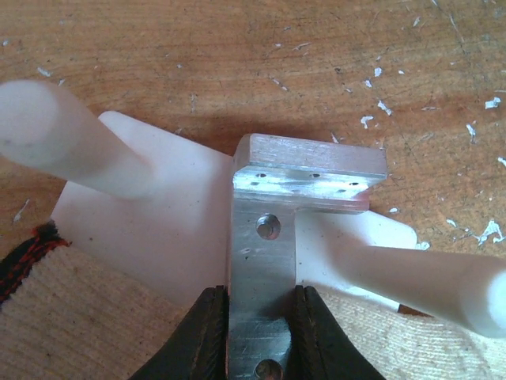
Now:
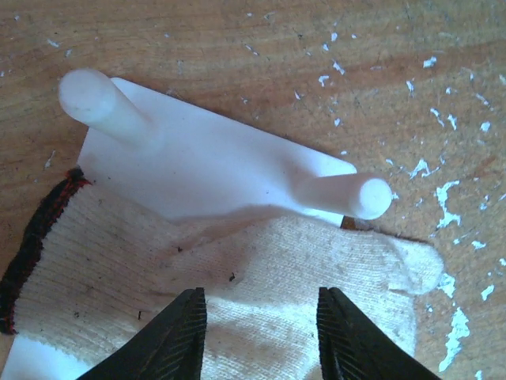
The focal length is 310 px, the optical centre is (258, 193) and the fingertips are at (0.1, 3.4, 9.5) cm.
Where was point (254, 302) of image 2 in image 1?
out of view
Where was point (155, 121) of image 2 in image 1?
[155, 166]
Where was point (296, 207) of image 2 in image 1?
[338, 283]
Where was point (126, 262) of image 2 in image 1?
[104, 359]
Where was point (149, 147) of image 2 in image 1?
[146, 199]
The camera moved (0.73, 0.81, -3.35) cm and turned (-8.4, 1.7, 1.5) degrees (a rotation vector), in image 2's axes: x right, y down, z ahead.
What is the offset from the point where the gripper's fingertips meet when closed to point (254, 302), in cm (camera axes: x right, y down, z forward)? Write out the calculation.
In image 1: out of view, so can't triangulate
Depth by eye ~ 12.9 cm
Right of the camera = (x - centre x) * depth / focal length = (254 - 258) * 12.9 / 310 = -0.2 cm
Down from the camera = (y - centre y) * depth / focal length = (302 - 193) * 12.9 / 310 = 4.5 cm
Offset = (right, down, depth) - fingertips = (-0.2, 4.5, 12.9) - (0.1, 3.4, 9.5) = (-0.3, 1.1, 3.4) cm
If I closed now, would that point be between the fingertips? no
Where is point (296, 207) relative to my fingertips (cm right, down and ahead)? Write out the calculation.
In image 1: (338, 283)
Lens distortion: small
Corrected for the turn = (338, 283) rotated by (8.4, -1.7, -1.5) degrees = (328, 233)
Disparity in x = 328 - 296 = 32 px
Pixels from centre = 328 - 258 = 70 px
Depth = (focal length * move right - pixels from centre * move ahead) / disparity = (310 * 0.73 - 70 * (-3.35)) / 32 = (226.3 - (-234.5)) / 32 = 460.8 / 32 = 14.4 cm
Right of the camera = (x - centre x) * depth / focal length = (296 - 258) * 14.4 / 310 = 1.8 cm
Down from the camera = (y - centre y) * depth / focal length = (207 - 193) * 14.4 / 310 = 0.7 cm
Offset = (right, down, depth) - fingertips = (1.8, 0.7, 14.4) - (0.1, 3.4, 9.5) = (1.7, -2.7, 4.9) cm
If I closed now, would that point be between the fingertips? no
